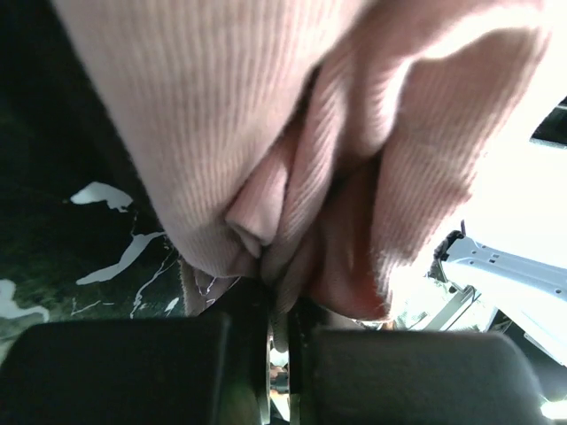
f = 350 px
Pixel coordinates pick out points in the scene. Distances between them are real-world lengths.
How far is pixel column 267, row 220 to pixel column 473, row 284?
0.574 m
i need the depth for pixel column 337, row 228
0.077 m
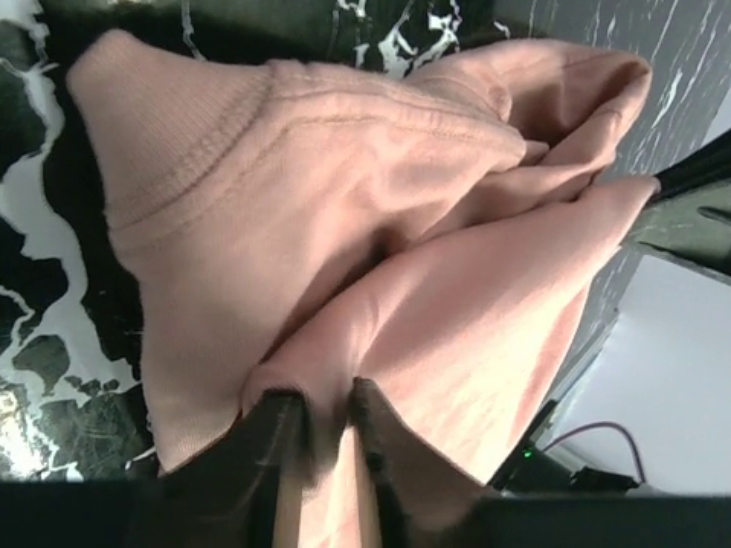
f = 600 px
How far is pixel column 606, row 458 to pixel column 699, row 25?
0.739 m
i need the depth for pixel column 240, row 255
0.113 m
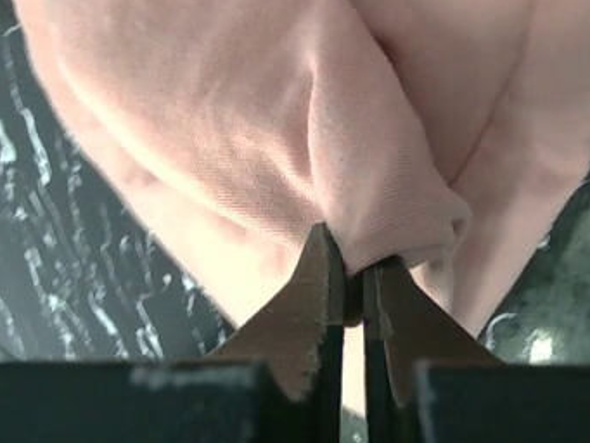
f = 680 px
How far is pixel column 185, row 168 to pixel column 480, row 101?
0.077 m
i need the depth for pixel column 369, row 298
0.104 m
